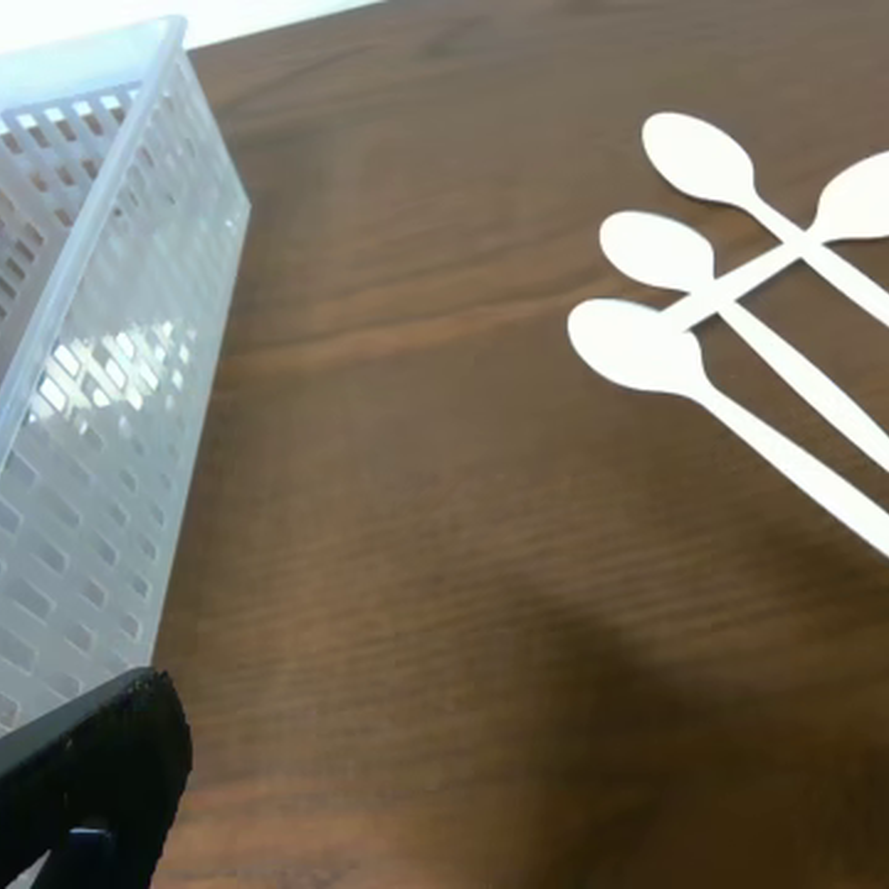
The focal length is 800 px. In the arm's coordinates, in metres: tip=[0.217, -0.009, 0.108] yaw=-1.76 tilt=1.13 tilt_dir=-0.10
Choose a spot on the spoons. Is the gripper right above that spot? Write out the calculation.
Spoons: at (633, 349)
Spot straight below the gripper: below the picture
Gap right in the picture ≈ 0.011 m
Gap up in the picture ≈ 0.184 m
Picture right, in the arm's axes = (cos(yaw), sin(yaw)) = (cos(-1.76), sin(-1.76)) = (-0.188, -0.982)
Picture up, in the arm's axes = (-sin(yaw), cos(yaw)) = (0.982, -0.188)
Move = gap right · picture right + gap up · picture up = 0.011 · (-0.188, -0.982) + 0.184 · (0.982, -0.188) = (0.179, -0.045) m
Target = tip + move = (0.217, -0.009) + (0.179, -0.045) = (0.396, -0.054) m
Length of the move = √(0.179² + (-0.045)²) = 0.185 m
Lined up (within 0.02 m)? 0.185 ≥ 0.02, so no
